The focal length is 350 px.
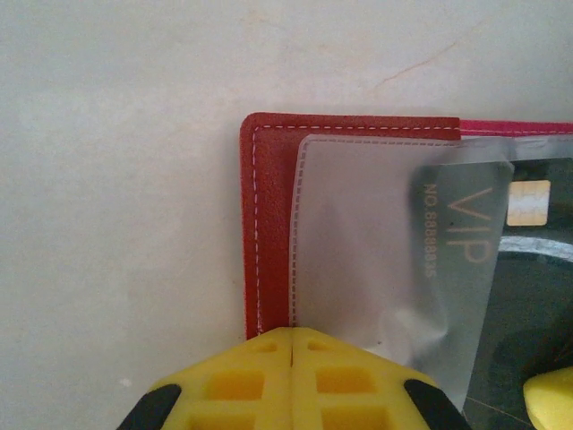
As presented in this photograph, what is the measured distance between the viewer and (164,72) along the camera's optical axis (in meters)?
0.085

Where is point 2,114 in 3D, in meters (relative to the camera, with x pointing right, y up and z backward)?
(-0.065, 0.023, -0.080)

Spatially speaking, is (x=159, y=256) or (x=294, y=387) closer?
(x=294, y=387)

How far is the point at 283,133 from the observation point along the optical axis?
0.285 ft

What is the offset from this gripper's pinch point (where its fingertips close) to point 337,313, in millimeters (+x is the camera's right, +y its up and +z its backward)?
(12, 8, 0)

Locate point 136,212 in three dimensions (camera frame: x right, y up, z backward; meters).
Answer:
(-0.037, 0.000, -0.087)

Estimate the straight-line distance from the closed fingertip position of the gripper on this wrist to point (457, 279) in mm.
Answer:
49

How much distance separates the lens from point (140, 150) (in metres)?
0.086

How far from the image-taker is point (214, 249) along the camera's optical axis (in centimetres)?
9.1

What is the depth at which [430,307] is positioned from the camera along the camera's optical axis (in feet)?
0.321

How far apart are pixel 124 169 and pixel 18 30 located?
0.125 feet

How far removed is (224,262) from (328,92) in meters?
0.052

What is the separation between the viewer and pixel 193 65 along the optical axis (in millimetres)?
86

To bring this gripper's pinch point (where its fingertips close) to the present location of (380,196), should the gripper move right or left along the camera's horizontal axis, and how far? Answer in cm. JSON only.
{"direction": "right", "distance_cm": 2.3}

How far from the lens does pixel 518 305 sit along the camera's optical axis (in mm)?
105

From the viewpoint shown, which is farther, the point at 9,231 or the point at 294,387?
the point at 9,231

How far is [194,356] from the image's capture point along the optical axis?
0.092 m

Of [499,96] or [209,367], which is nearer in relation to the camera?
[209,367]

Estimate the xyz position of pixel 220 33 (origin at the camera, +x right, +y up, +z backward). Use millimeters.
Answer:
(-16, 45, -86)

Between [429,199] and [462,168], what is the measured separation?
0.48 inches

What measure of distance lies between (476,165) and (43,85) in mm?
110

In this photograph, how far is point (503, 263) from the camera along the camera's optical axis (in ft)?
0.333

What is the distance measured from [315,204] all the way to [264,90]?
32mm

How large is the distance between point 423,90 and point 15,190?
0.106 metres
